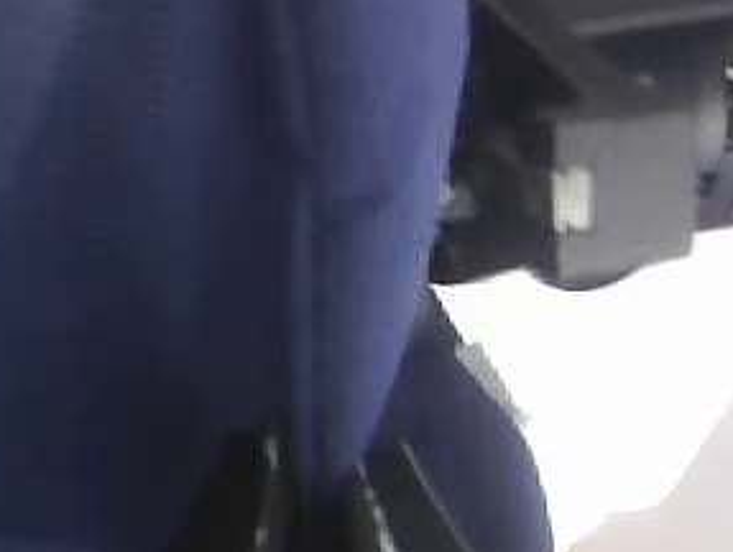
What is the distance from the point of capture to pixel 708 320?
0.56m

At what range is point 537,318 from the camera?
1.560ft

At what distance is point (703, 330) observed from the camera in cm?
55.6

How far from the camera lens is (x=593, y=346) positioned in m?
0.50

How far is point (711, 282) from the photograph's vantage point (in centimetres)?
56.5

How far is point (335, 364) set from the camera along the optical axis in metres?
0.11

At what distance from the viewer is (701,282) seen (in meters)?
0.56
